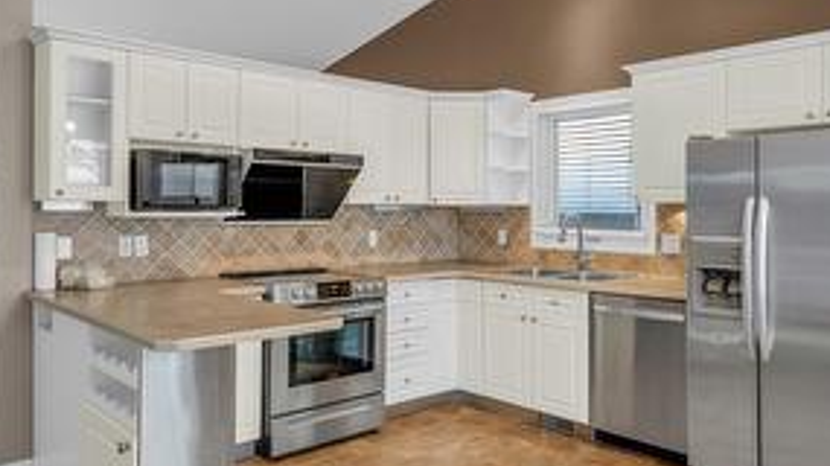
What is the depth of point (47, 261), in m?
3.58
